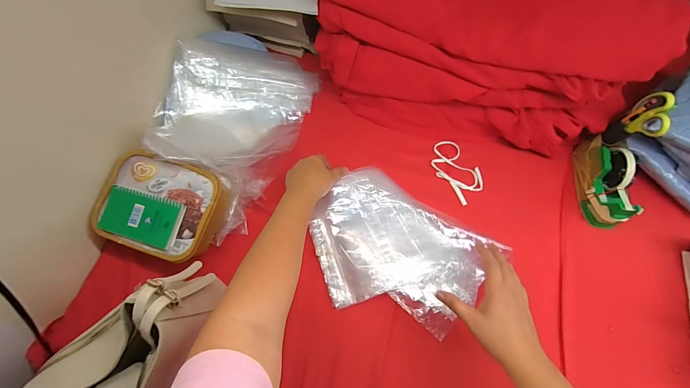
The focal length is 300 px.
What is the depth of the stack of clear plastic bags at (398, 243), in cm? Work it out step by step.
Endpoints: (314, 210), (474, 305)
Physical span ≈ 34.5 cm
Span in pixels = √((474 − 314)² + (305 − 210)²) = 186 px
Depth = focal length × physical span ÷ span in pixels = 300 × 34.5 ÷ 186 = 55.6 cm
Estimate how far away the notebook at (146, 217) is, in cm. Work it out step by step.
Endpoints: (103, 205), (178, 229)
Physical span ≈ 13.7 cm
Span in pixels = √((178 − 103)² + (229 − 205)²) = 79 px
Depth = focal length × physical span ÷ span in pixels = 300 × 13.7 ÷ 79 = 52.0 cm
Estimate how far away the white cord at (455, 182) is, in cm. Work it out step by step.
Endpoints: (435, 143), (479, 191)
Physical span ≈ 14.0 cm
Span in pixels = √((479 − 435)² + (191 − 143)²) = 65 px
Depth = focal length × physical span ÷ span in pixels = 300 × 14.0 ÷ 65 = 64.6 cm
